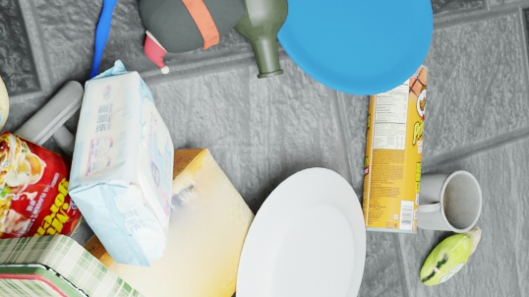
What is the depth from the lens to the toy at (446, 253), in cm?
126.3
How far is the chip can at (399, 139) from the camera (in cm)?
117.5
